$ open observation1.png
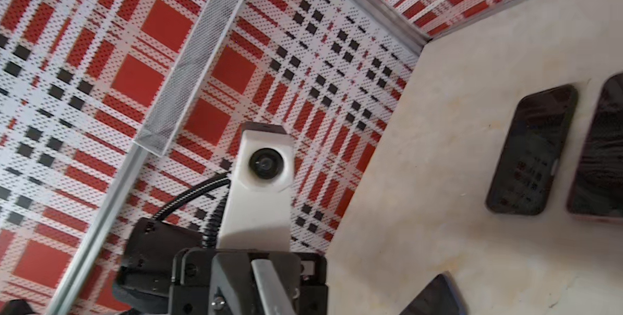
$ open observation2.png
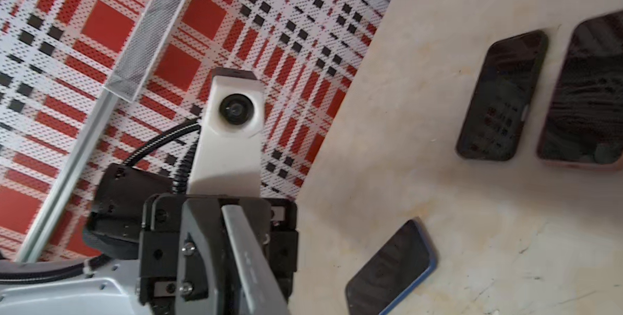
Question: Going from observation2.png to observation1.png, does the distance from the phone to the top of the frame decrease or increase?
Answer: Increase.

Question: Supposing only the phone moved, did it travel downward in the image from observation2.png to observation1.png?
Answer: Yes.

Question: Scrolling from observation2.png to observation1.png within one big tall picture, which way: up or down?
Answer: Up.

